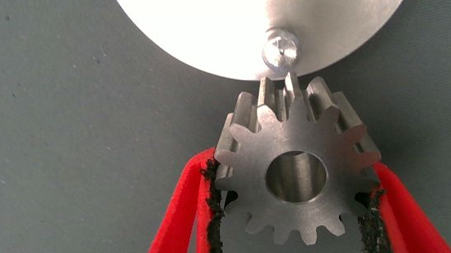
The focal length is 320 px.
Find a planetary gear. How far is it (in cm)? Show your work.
Position in the image: (296, 173)
Edge pixels: (245, 93), (341, 233)
Apparent size = √((341 − 245)² + (233 − 93)²) = 170 px
Real size ≈ 4.9 cm
Depth = focal length × real size ÷ apparent size = 320 × 4.9 ÷ 170 = 9.2 cm
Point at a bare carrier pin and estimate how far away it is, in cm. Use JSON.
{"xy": [280, 48], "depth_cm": 12.7}
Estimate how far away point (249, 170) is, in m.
0.08
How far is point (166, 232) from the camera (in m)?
0.07
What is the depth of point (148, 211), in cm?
16.1
